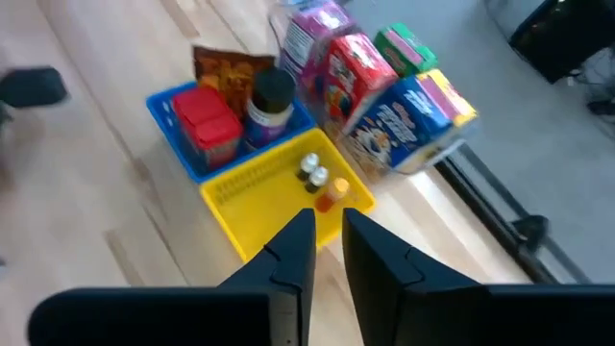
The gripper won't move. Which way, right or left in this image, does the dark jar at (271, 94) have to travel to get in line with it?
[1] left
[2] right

2

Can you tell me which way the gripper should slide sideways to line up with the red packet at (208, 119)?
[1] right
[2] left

2

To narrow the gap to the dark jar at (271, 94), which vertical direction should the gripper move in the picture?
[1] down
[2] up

2

